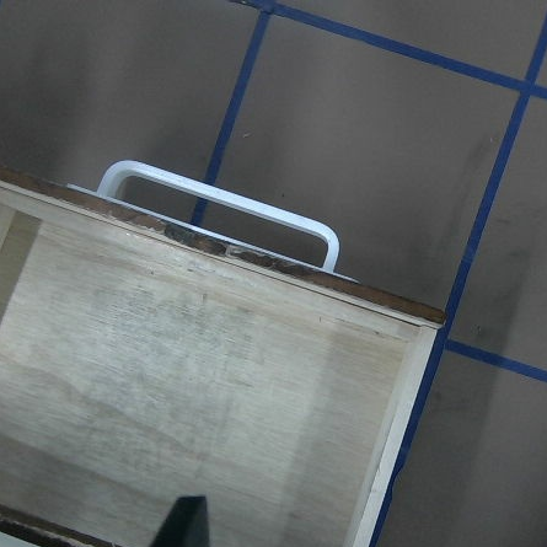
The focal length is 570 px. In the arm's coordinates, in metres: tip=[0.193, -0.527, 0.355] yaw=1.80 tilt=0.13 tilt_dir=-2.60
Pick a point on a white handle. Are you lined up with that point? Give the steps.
White handle: pixel (127, 169)
Spot straight below the gripper: (368, 386)
Offset right in the image ≈ -0.162 m
Offset up in the image ≈ 0.153 m
Image right, in the arm's axes = (cos(yaw), sin(yaw)) = (cos(1.80), sin(1.80)) = (-0.227, 0.974)
Image up, in the arm's axes = (-sin(yaw), cos(yaw)) = (-0.974, -0.227)
Move = offset right × image right + offset up × image up = -0.162 × (-0.227, 0.974) + 0.153 × (-0.974, -0.227) = (-0.112, -0.193) m
Goal = tip + move = (0.193, -0.527) + (-0.112, -0.193) = (0.081, -0.720) m
Length of the move = √((-0.112)² + (-0.193)²) = 0.223 m
Lined up (within 0.02 m)? 0.223 ≥ 0.02, so no
